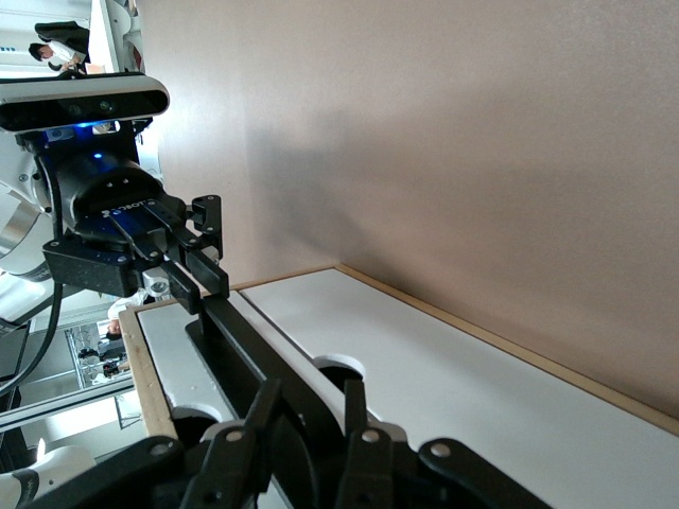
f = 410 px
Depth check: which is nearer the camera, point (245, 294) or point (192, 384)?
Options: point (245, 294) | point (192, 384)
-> point (192, 384)
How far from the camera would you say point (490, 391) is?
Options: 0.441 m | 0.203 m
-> 0.203 m
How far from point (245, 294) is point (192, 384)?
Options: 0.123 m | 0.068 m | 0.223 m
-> 0.123 m
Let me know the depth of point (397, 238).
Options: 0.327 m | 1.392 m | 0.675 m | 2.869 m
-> 0.327 m
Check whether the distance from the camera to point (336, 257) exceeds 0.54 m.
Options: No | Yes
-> No
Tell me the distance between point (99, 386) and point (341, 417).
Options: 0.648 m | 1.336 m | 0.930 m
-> 1.336 m
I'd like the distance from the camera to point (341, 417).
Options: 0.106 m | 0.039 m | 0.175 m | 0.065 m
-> 0.175 m
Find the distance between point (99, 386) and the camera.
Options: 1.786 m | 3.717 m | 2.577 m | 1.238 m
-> 1.238 m
